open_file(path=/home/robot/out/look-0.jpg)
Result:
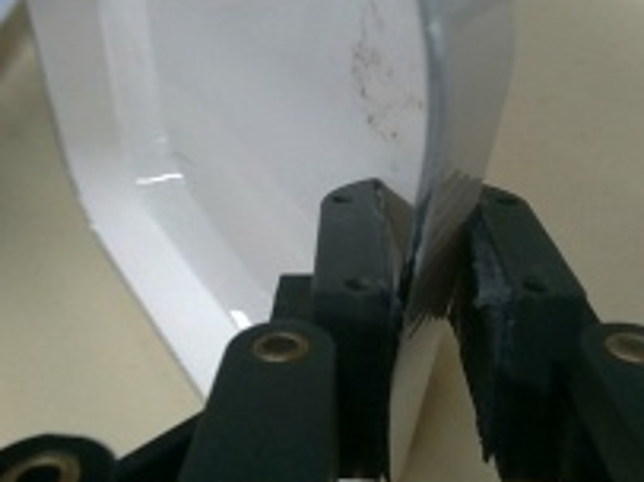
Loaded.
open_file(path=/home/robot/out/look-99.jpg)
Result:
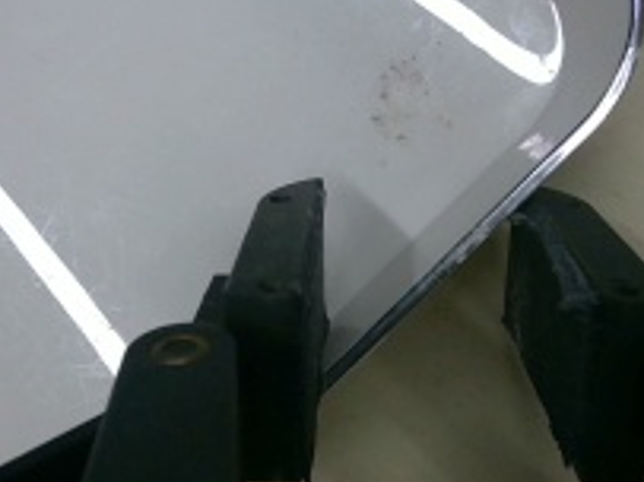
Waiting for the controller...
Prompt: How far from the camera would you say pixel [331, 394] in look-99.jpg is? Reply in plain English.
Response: Roughly 11.1 centimetres from the viewpoint.

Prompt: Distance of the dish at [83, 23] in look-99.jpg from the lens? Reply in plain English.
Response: Roughly 12.9 centimetres from the viewpoint.

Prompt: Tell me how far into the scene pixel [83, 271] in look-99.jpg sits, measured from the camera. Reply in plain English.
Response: Its depth is about 12.1 centimetres.

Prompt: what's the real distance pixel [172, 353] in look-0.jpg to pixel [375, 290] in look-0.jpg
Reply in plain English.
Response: Looks like 13.3 centimetres.

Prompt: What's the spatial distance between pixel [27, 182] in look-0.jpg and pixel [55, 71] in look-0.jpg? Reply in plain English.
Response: Best guess: 7.8 centimetres.

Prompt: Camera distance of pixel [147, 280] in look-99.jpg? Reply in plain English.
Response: Approximately 11.9 centimetres.

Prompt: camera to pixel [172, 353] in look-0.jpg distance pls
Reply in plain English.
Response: I'd say 19.8 centimetres.

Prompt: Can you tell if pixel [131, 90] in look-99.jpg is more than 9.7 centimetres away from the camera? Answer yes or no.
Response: yes

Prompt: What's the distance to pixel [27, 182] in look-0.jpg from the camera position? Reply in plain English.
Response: Estimated at 26.1 centimetres.

